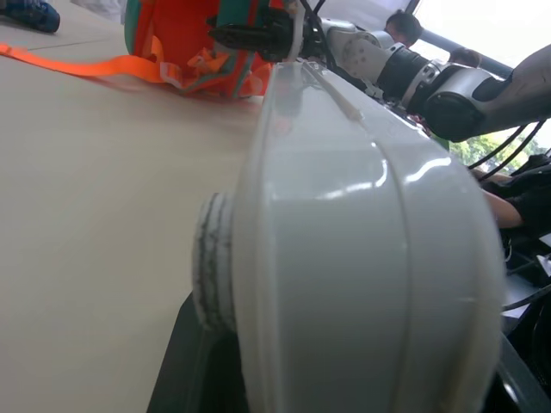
**What distance is the spot at pixel (473,124) from the camera at?**
0.363 metres

**Of the spot at pixel (427,245) and the spot at pixel (512,77), which one is farther from the camera?**
the spot at pixel (512,77)

**The spot at pixel (438,191) — depth?**
0.061 metres

**Depth estimate for the spot at pixel (489,129), please.**
0.362 metres

**Let me know the depth of the spot at pixel (251,12).**
0.387 metres

**What's the range from the camera to the spot at pixel (296,53)?**
0.410 metres

**What distance separates the spot at pixel (427,245) from the spot at pixel (473,124)?**
0.373 metres

